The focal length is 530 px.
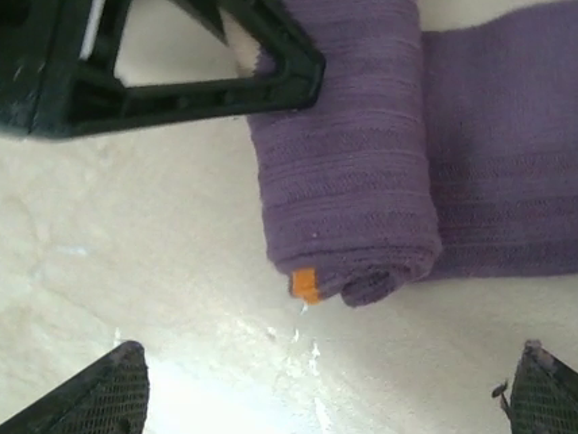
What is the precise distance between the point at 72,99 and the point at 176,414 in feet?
0.417

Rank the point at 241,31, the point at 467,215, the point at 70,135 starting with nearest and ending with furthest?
the point at 70,135
the point at 241,31
the point at 467,215

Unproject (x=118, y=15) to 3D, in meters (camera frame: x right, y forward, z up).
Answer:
(-0.033, 0.104, 0.039)

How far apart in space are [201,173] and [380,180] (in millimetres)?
84

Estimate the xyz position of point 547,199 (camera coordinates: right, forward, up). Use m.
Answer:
(0.077, 0.153, 0.005)

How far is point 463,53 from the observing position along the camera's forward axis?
0.171 m

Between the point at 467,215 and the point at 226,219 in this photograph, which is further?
the point at 226,219

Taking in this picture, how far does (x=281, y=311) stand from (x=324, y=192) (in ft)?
0.184

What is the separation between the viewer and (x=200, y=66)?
211 millimetres

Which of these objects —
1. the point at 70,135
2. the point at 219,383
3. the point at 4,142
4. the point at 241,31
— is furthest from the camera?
the point at 4,142

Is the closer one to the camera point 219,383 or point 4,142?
point 219,383

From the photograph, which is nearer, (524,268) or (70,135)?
(70,135)

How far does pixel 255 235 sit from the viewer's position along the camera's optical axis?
7.52 inches

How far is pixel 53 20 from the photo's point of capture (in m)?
0.094

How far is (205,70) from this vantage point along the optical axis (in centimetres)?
20.9

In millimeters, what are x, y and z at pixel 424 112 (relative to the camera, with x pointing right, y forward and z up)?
(44, 169, 34)

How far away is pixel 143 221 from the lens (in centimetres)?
20.8

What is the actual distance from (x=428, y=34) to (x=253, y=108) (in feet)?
0.256

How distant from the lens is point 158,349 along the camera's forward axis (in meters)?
0.197

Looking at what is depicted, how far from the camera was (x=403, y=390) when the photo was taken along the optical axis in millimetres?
166

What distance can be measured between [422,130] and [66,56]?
0.096 metres

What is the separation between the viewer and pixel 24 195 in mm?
229
